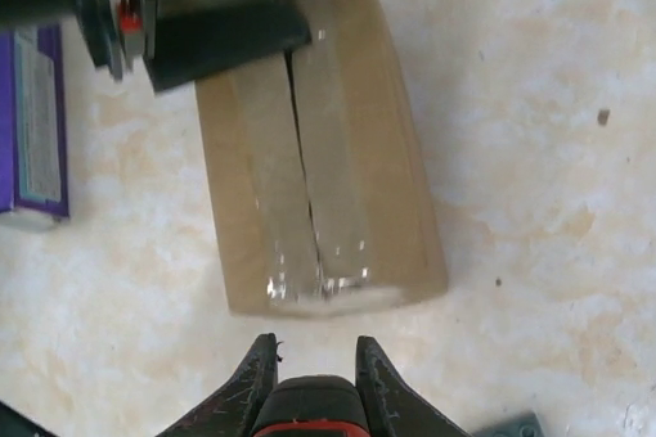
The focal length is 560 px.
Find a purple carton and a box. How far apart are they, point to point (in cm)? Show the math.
Purple carton: pixel (18, 100), depth ≈ 40.4 cm
Box: pixel (328, 239), depth ≈ 25.2 cm
Gap across the image ≈ 25.5 cm
Depth gap = 40.4 - 25.2 = 15.2 cm
Total distance = √(gap across the image² + depth gap²) = √(25.5² + 15.2²) = 29.7 cm
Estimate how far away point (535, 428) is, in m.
0.31
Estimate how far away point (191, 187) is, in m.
0.41
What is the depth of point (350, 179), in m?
0.25
